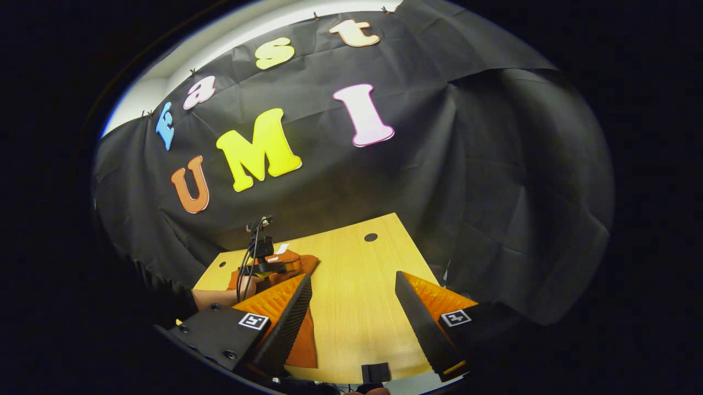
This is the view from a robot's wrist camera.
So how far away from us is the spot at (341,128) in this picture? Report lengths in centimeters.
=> 64.4 centimeters
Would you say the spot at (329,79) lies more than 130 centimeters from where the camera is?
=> no
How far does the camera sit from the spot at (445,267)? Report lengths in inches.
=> 35.7 inches
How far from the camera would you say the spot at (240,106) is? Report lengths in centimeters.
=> 57.7 centimeters
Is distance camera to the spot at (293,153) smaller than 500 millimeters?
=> no
